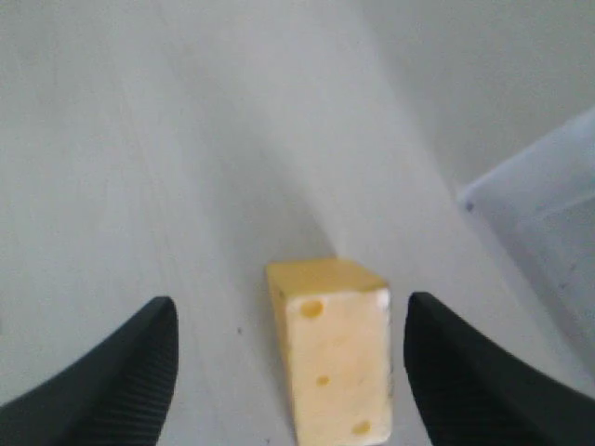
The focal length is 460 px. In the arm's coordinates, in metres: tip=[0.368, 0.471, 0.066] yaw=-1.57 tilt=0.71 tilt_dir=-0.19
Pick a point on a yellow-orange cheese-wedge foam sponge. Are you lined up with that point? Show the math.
Yellow-orange cheese-wedge foam sponge: pixel (339, 371)
Where the gripper would land if it went straight down: (267, 336)
Gap right in the image ≈ 0.018 m
Gap up in the image ≈ -0.011 m
Image right, in the arm's axes = (cos(yaw), sin(yaw)) = (cos(-1.57), sin(-1.57)) = (0.001, -1.000)
Image up, in the arm's axes = (-sin(yaw), cos(yaw)) = (1.000, 0.001)
Move = gap right × image right + gap up × image up = 0.018 × (0.001, -1.000) + (-0.011) × (1.000, 0.001) = (-0.011, -0.018) m
Target = tip + move = (0.368, 0.471) + (-0.011, -0.018) = (0.357, 0.453) m
Distance to move = √((-0.011)² + (-0.018)²) = 0.021 m
Lined up (within 0.02 m)? 0.021 ≥ 0.02, so no
